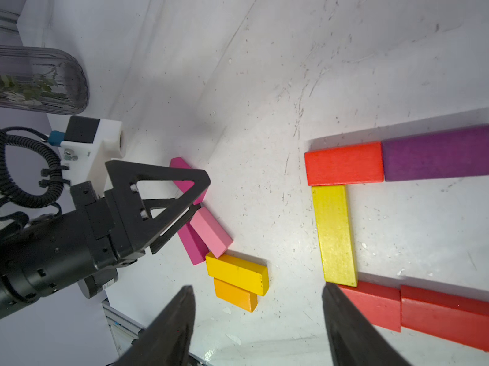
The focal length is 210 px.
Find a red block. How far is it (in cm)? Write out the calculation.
Position in the image: (344, 163)
Edges: (342, 147), (346, 184)
Apparent span = sqrt((346 - 342)^2 + (184 - 147)^2) = 37 px
Actual span ≈ 2.9 cm
Distance from the camera = focal length * actual span / apparent span = 210 * 2.9 / 37 = 16.5 cm
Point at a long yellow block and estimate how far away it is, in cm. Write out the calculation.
Position in the image: (335, 236)
Edges: (328, 185), (342, 284)
Apparent span = sqrt((342 - 328)^2 + (284 - 185)^2) = 100 px
Actual span ≈ 8.9 cm
Distance from the camera = focal length * actual span / apparent span = 210 * 8.9 / 100 = 18.7 cm
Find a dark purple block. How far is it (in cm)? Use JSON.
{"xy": [440, 153], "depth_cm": 13.6}
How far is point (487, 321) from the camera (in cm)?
14.3
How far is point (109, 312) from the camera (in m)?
0.611
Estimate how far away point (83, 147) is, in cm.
19.9
